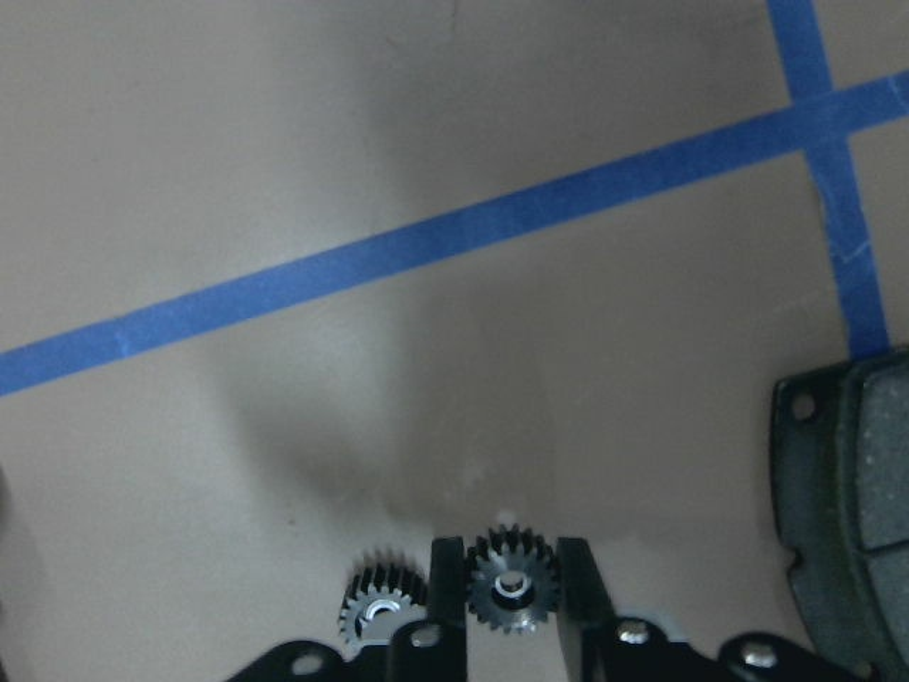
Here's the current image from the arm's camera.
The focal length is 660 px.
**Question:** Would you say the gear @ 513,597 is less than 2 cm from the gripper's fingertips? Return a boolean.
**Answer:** true

